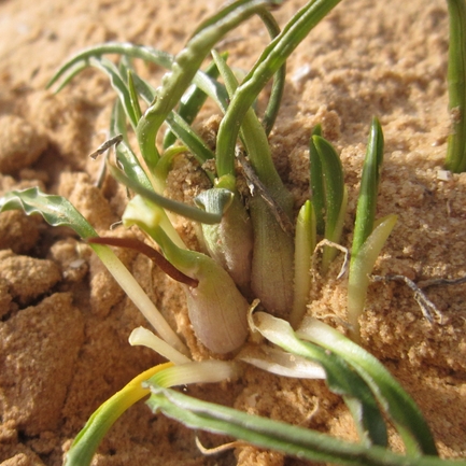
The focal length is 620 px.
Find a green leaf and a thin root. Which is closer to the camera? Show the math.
Green leaf: at (84, 230), depth ~ 13.8 cm
Thin root: at (418, 296), depth ~ 11.7 cm
Compare the depths: 11.7 < 13.8
Closer to the camera: thin root
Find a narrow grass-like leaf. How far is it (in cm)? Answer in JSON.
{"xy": [282, 436], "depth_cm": 9.9}
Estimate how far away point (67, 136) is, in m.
0.186
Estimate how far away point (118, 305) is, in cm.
15.1
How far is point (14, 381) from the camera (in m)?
0.136
